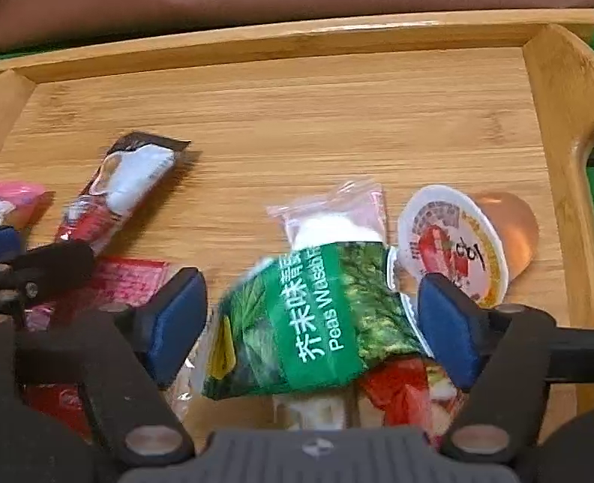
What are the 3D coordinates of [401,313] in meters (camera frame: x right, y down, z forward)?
(0.027, 0.019, 0.144)

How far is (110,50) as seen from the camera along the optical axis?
301mm

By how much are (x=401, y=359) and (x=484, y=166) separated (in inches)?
4.50

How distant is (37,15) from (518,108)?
318 mm

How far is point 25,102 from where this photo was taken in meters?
0.320

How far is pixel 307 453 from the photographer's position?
60 mm

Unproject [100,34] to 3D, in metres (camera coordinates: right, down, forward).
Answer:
(-0.132, -0.132, 0.336)

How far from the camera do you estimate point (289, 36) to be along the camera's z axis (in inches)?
10.81

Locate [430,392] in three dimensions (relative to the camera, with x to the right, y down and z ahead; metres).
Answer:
(0.035, 0.041, 0.143)

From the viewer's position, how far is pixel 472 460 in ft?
0.194

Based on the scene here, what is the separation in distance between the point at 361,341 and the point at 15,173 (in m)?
0.235

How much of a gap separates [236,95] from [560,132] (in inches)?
6.25

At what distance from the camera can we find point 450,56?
0.857 feet

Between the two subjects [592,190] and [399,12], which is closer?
[592,190]

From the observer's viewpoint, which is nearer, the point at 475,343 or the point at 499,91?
the point at 475,343

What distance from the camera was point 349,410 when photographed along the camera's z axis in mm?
157

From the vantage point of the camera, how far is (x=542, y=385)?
72mm

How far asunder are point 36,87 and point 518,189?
294 millimetres

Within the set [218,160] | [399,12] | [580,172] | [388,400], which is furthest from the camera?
[399,12]

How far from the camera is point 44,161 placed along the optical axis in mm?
285

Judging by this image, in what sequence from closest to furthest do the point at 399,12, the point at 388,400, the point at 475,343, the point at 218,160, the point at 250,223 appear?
the point at 475,343
the point at 388,400
the point at 250,223
the point at 218,160
the point at 399,12

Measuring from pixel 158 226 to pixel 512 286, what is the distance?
0.150 meters

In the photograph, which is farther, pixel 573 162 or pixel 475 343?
pixel 573 162
